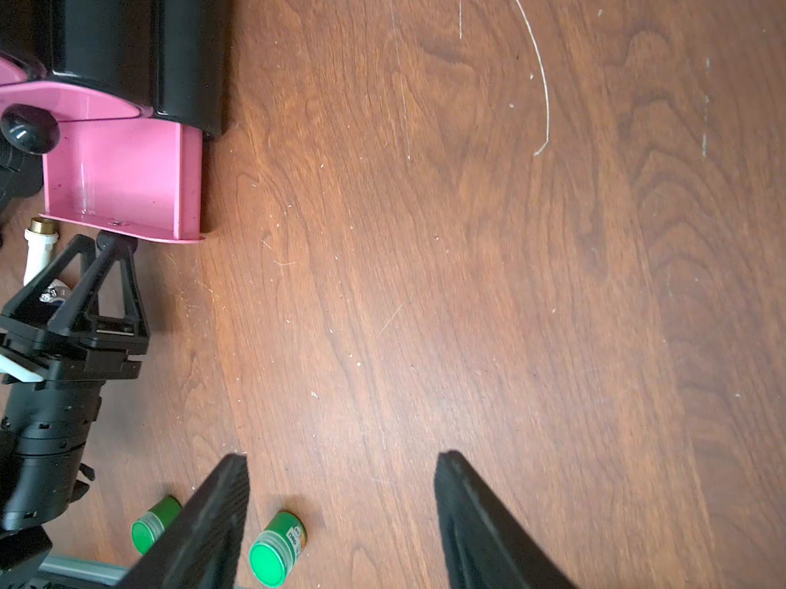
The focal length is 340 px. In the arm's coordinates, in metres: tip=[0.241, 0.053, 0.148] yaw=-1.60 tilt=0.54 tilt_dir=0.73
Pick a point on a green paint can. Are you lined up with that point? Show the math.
Green paint can: pixel (277, 547)
Where the gripper would land: (431, 348)
Offset right in the image ≈ -0.106 m
Offset up in the image ≈ -0.147 m
Image right, in the arm's axes = (cos(yaw), sin(yaw)) = (cos(-1.60), sin(-1.60)) = (-0.029, -1.000)
Image up, in the arm's axes = (-sin(yaw), cos(yaw)) = (1.000, -0.029)
Move = offset right · image right + offset up · image up = -0.106 · (-0.029, -1.000) + (-0.147) · (1.000, -0.029) = (-0.144, 0.110) m
Target = tip + move = (0.241, 0.053) + (-0.144, 0.110) = (0.097, 0.163) m
Length of the move = √((-0.144)² + 0.110²) = 0.181 m
Lined up (within 0.02 m)? 0.181 ≥ 0.02, so no
